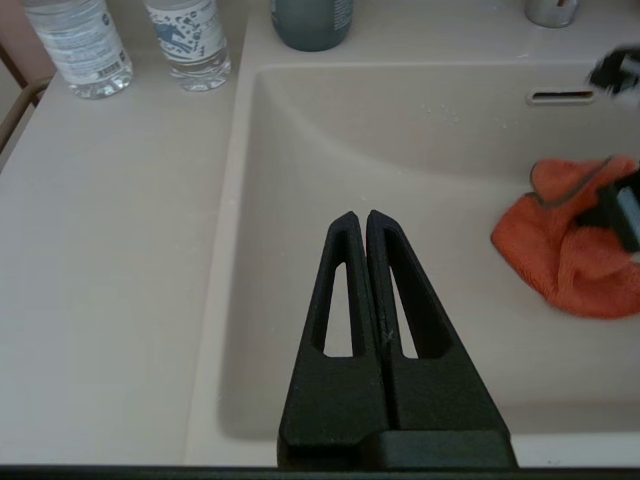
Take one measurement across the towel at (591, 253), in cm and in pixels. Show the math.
Real size ≈ 15.7 cm
Endpoints: (542, 161), (624, 316)
Size in the image = sqrt((624 - 542)^2 + (316 - 161)^2) = 175 px
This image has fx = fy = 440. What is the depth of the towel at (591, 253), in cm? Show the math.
Depth = focal length * real size / size in the image = 440 * 15.7 / 175 = 39.5 cm
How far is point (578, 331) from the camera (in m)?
0.380
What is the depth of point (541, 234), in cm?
40.8
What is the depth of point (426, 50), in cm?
40.4
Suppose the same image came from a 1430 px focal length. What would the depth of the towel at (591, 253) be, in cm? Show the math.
Depth = focal length * real size / size in the image = 1430 * 15.7 / 175 = 128.3 cm
